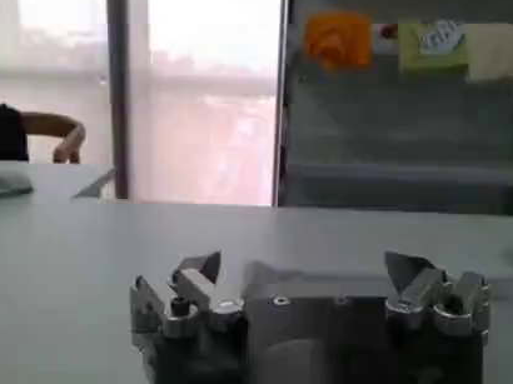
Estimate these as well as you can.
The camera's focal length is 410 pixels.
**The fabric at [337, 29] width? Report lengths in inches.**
~7.0 inches.

